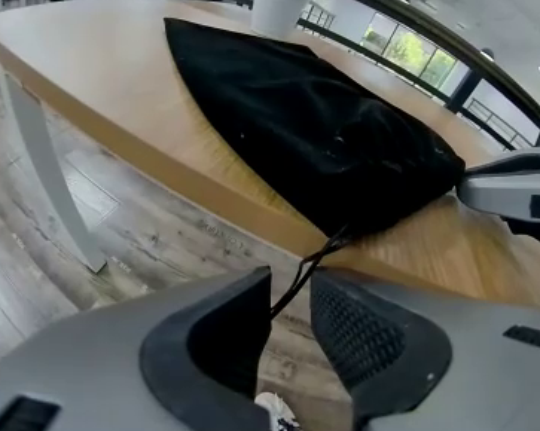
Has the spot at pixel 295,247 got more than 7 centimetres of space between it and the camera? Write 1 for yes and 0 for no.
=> 1
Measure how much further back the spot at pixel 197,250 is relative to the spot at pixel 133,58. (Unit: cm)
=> 73.8 centimetres
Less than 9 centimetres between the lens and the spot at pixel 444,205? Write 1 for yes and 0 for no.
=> 0
